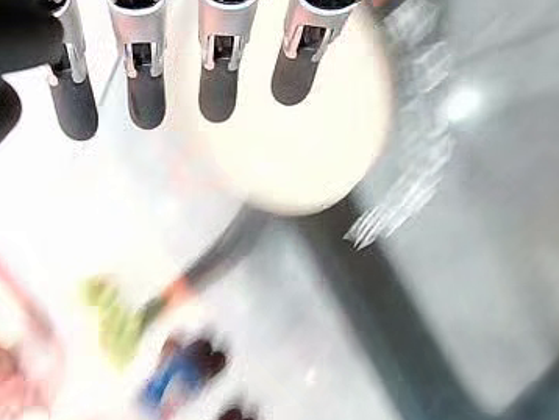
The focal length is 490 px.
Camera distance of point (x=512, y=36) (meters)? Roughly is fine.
0.65 meters
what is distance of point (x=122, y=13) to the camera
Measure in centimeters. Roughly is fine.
11 centimeters
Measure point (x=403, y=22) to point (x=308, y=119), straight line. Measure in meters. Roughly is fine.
0.10 meters
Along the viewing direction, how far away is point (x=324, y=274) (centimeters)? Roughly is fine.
45 centimeters
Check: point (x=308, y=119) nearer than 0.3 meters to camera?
no
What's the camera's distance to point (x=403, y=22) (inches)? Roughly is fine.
12 inches
